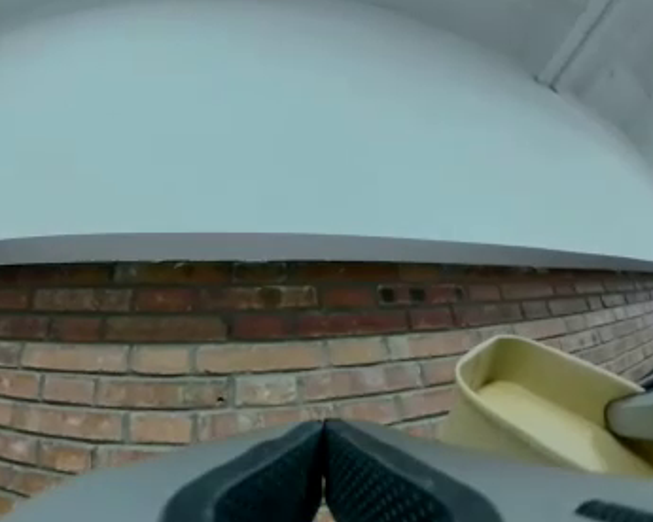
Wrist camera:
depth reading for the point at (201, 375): 43.7 centimetres
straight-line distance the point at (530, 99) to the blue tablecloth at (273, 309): can't see any blue tablecloth
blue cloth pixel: can't see any blue cloth
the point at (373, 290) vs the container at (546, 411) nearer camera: the container at (546, 411)
